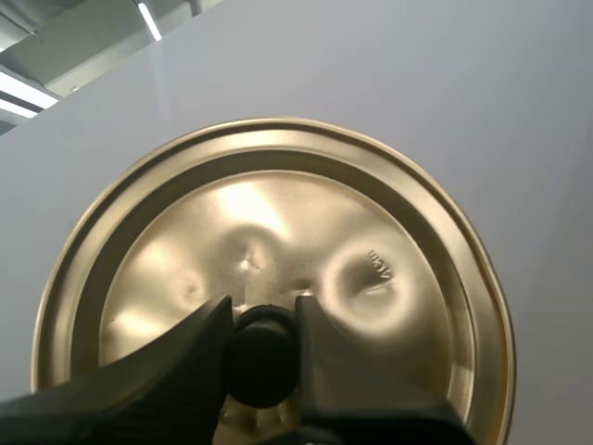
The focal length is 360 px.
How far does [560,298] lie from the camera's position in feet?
1.528

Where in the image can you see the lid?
(371,232)

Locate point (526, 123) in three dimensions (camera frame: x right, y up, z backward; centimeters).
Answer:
(26.9, 11.8, -43.0)

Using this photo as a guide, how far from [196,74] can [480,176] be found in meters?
0.341

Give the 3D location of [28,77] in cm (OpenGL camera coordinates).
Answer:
(-99.0, 52.0, -128.5)

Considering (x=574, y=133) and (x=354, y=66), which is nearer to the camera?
(x=354, y=66)

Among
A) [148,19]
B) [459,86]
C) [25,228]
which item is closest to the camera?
[25,228]

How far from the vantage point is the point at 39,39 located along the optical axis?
1289 mm

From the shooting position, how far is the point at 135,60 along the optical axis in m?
0.363

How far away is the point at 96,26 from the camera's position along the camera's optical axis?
1302 millimetres

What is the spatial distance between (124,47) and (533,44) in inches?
53.61

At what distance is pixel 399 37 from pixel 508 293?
0.336 meters

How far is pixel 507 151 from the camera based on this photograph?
429mm

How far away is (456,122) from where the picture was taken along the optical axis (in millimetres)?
415

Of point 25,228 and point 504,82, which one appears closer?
point 25,228

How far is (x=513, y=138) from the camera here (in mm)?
429

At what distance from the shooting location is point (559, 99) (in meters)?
0.434

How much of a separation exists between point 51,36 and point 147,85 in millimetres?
1304
